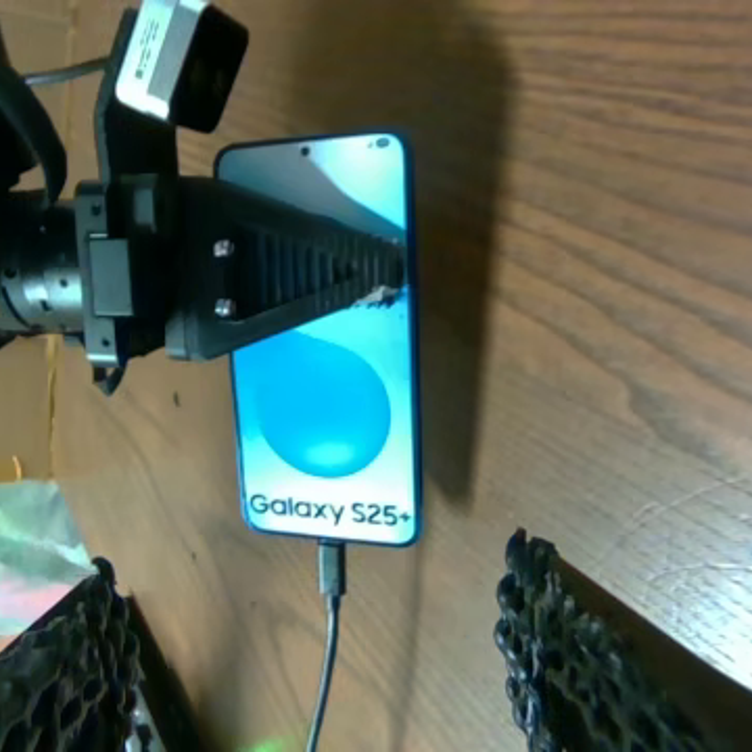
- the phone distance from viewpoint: 25.4 cm
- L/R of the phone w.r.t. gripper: Right
